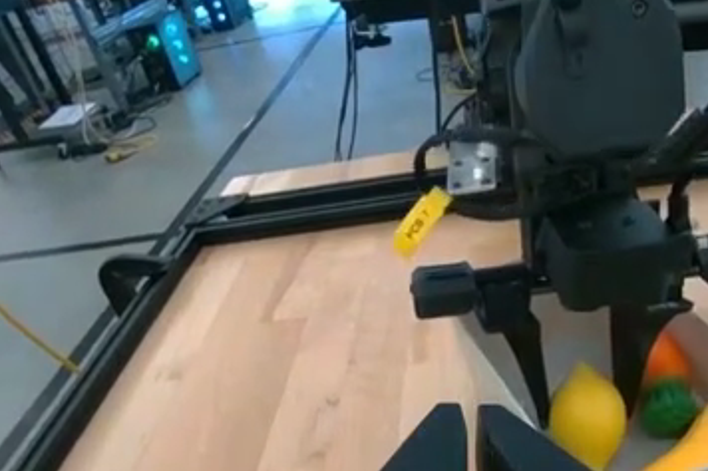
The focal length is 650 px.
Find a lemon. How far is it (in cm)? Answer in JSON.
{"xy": [589, 408], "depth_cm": 35.3}
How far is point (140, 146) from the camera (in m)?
3.857
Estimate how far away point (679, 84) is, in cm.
24.3
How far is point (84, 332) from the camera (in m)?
2.311
